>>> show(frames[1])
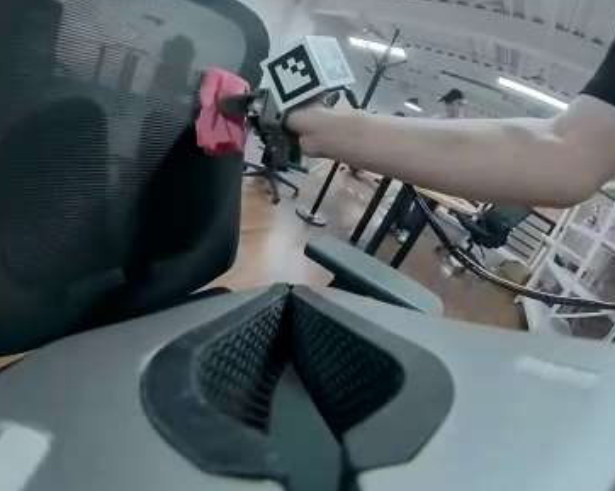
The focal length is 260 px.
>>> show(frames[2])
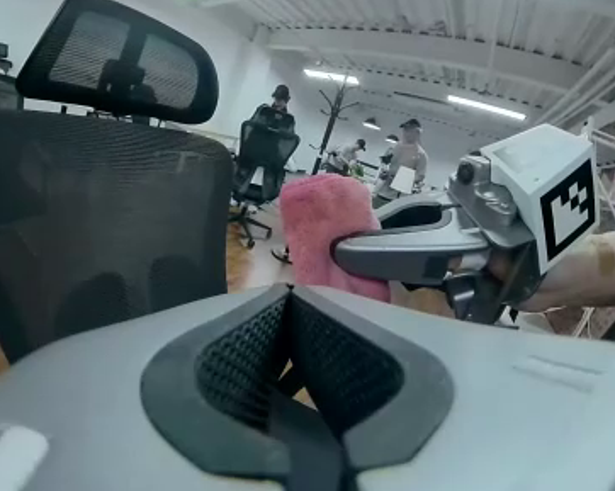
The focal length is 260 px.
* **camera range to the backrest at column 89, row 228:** 0.29 m
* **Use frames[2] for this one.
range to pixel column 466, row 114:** 3.67 m
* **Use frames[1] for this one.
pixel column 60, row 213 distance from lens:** 0.21 m
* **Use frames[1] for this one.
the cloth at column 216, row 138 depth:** 0.32 m
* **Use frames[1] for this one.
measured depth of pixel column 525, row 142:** 0.21 m
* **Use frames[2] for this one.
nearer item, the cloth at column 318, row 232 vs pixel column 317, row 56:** the cloth at column 318, row 232
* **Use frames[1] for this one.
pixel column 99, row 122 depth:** 0.21 m
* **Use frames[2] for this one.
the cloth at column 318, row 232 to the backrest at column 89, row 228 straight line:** 0.32 m
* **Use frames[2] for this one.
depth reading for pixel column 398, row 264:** 0.18 m
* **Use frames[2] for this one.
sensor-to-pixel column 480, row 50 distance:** 2.16 m
